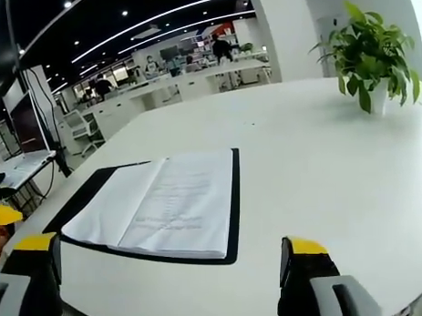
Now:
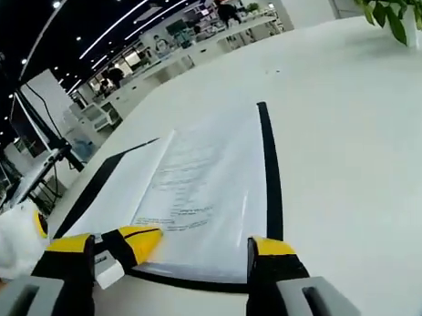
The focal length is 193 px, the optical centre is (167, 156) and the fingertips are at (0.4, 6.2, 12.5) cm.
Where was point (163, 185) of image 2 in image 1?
[156, 196]
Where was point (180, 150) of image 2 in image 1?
[170, 174]
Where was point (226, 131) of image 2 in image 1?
[206, 166]
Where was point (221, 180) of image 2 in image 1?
[200, 199]
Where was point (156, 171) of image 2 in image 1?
[149, 187]
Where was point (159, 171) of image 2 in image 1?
[152, 188]
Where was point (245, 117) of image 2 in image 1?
[221, 158]
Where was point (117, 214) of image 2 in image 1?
[114, 216]
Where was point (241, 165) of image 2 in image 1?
[215, 191]
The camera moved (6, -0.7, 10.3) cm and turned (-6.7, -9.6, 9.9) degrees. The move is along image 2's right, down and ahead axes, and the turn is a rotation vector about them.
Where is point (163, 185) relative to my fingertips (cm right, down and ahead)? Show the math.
Match in image 1: (156, 196)
Lens distortion: small
Without the rotation = (156, 196) rotated by (6.7, 9.6, -9.9) degrees = (193, 172)
Shift in x = 193 - 163 = 30 px
Pixels from centre = 193 - 167 = 26 px
Depth = (focal length * move right - pixels from centre * move ahead) / shift = (193 * 6 - 26 * 10.3) / 30 = (1158 - 267.8) / 30 = 890.2 / 30 = 29.7 cm
Right of the camera = (x - centre x) * depth / focal length = (163 - 167) * 29.7 / 193 = -0.6 cm
Down from the camera = (y - centre y) * depth / focal length = (185 - 156) * 29.7 / 193 = 4.5 cm
Offset = (right, down, depth) - fingertips = (-0.6, 4.5, 29.7) - (0.4, 6.2, 12.5) = (-1.0, -1.7, 17.2) cm
Between the fingers? no
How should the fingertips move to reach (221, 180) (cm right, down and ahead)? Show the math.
Match in image 1: (200, 199)
Lens distortion: small
Without the rotation = (200, 199) rotated by (6.7, 9.6, -9.9) degrees = (239, 168)
Shift in x = 239 - 221 = 18 px
Pixels from centre = 239 - 167 = 72 px
Depth = (focal length * move right - pixels from centre * move ahead) / shift = (193 * 6 - 72 * 10.3) / 18 = (1158 - 741.6) / 18 = 416.4 / 18 = 23.1 cm
Right of the camera ~ 6.7 cm
Down from the camera ~ 3.0 cm
Offset = (right, down, depth) - fingertips = (6.7, 3.0, 23.1) - (0.4, 6.2, 12.5) = (6.3, -3.2, 10.6) cm
Between the fingers? no
